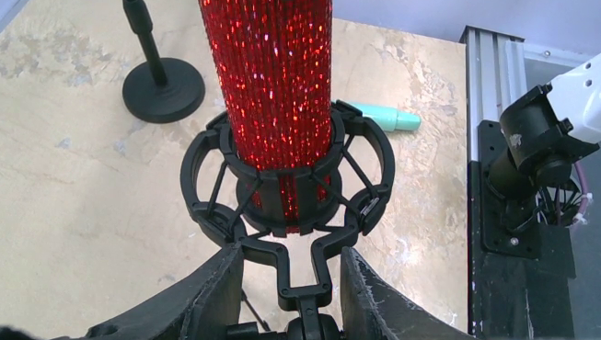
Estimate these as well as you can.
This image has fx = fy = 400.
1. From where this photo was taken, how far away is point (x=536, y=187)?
About 41.4 centimeters from the camera.
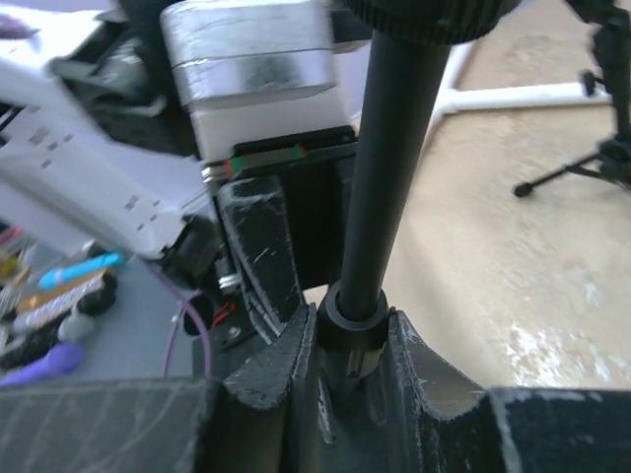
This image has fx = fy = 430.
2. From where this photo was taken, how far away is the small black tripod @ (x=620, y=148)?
About 35.7 centimeters from the camera.
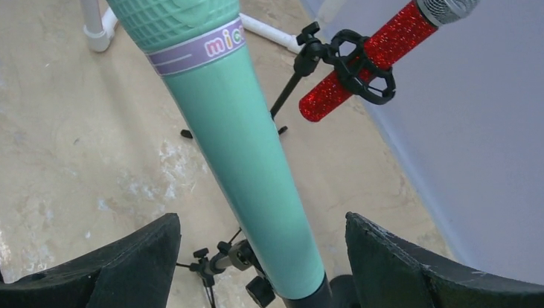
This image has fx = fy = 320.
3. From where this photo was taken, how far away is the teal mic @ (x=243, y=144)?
About 12.3 centimeters from the camera.
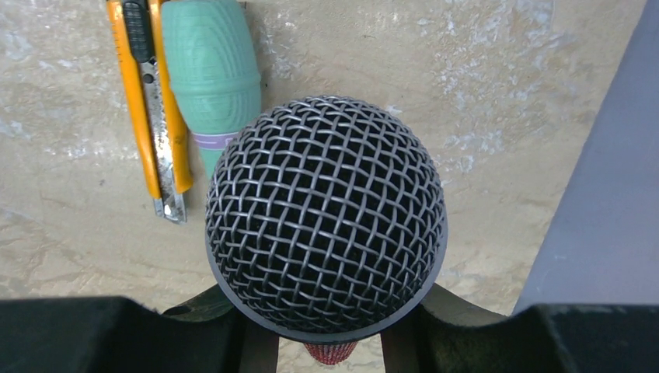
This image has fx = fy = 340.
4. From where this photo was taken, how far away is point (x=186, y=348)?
About 4.6 centimeters from the camera.
